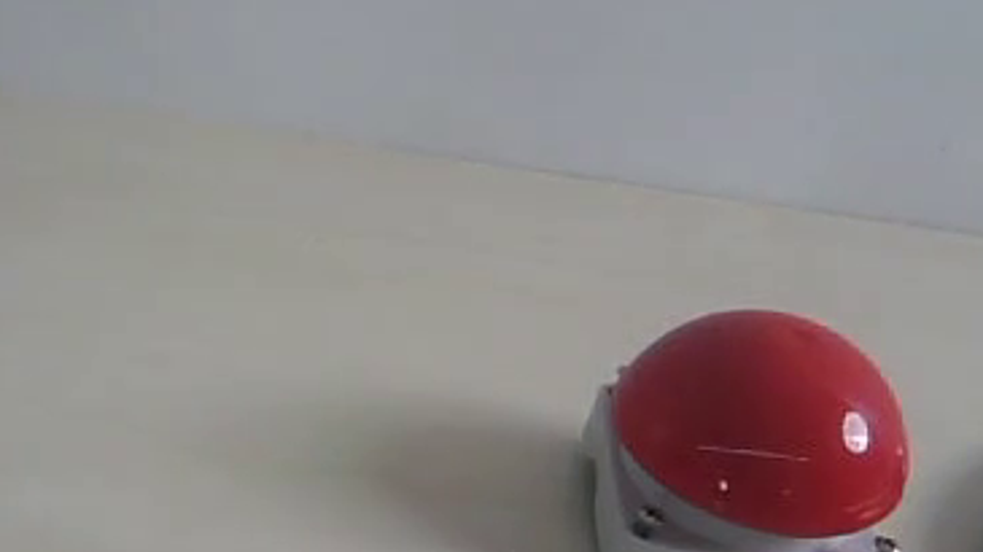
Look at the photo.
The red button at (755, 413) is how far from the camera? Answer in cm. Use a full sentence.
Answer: The z-distance from the camera to the red button at (755, 413) is 37.2cm.
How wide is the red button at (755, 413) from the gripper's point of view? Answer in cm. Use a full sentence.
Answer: The real-world width of the red button at (755, 413) is close to 8.5cm.
